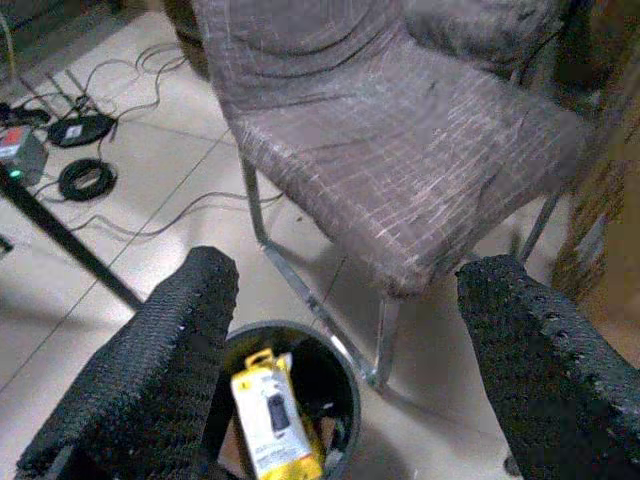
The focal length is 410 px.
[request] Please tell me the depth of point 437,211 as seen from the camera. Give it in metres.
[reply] It's about 0.473 metres away.
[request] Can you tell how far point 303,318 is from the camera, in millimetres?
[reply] 845 millimetres or so.
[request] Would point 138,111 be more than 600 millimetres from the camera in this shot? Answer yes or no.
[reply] Yes.
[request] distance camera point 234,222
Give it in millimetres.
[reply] Maybe 1019 millimetres.
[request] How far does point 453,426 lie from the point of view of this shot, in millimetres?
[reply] 704 millimetres from the camera.
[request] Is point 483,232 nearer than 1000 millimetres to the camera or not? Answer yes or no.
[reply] Yes.
